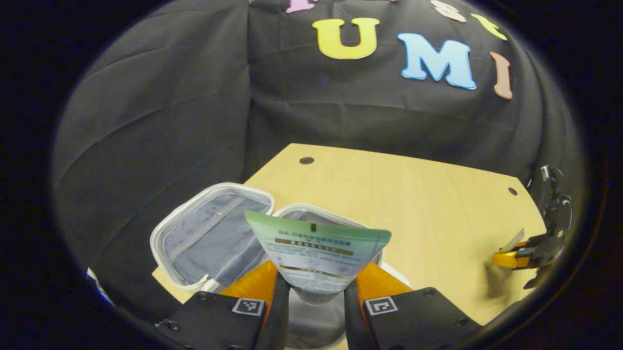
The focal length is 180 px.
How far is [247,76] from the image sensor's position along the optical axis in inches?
41.41

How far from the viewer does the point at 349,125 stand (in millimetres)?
958

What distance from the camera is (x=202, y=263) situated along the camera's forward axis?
11.05 inches

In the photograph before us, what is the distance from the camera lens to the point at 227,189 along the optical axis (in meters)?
0.495

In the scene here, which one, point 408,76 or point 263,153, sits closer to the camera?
point 408,76

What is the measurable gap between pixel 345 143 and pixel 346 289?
991mm

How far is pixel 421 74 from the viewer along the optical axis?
647 mm

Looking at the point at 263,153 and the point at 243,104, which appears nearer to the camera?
the point at 243,104

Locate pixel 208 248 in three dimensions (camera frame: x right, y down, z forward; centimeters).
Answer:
(-23.5, 18.7, 32.4)

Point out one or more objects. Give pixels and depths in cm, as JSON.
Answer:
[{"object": "open white suitcase", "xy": [211, 237], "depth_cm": 35.5}, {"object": "wide green-and-white tube", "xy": [316, 245], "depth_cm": 6.9}]

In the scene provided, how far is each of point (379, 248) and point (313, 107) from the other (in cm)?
104.6

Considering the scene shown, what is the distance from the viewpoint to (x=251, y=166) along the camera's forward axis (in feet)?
4.410

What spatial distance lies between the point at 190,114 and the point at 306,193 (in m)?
0.803

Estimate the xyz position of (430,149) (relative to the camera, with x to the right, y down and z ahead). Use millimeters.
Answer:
(654, -161, 816)

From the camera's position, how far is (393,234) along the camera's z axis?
403mm

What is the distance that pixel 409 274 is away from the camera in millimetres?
290

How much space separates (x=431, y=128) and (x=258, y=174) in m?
0.898

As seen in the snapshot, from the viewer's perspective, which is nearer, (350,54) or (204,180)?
(350,54)
